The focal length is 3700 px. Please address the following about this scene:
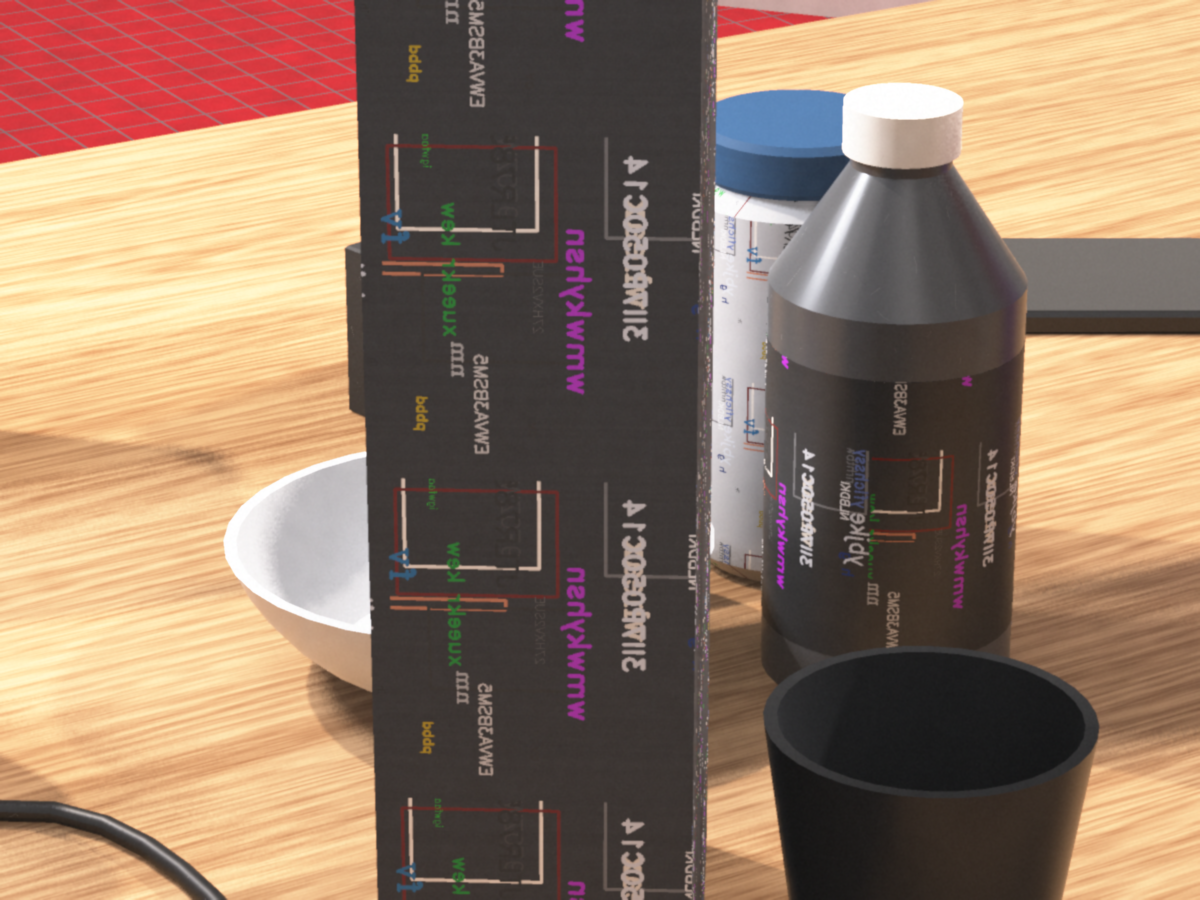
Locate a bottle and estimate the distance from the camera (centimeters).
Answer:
(892,401), 93.0 centimeters

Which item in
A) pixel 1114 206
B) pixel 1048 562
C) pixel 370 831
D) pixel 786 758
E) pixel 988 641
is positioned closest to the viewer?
pixel 786 758

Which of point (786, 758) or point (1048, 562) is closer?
point (786, 758)

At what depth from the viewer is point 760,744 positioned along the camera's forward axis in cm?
94.9

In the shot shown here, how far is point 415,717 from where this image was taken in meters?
0.673

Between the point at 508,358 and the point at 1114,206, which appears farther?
the point at 1114,206

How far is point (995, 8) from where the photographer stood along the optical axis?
1.576m

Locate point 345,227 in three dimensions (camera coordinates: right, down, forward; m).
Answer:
(-0.090, -0.079, 1.317)

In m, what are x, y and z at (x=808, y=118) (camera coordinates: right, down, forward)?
(0.057, -0.091, 1.011)

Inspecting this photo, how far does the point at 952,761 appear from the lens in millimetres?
831

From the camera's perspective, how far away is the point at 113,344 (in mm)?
1211

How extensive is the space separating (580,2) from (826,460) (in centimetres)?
33.7

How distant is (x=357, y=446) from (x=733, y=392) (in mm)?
160

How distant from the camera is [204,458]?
1.122m

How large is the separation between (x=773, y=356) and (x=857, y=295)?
35mm

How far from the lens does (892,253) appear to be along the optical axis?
92.6cm

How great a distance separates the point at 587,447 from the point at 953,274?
0.293 m

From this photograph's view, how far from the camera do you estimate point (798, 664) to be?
971 mm
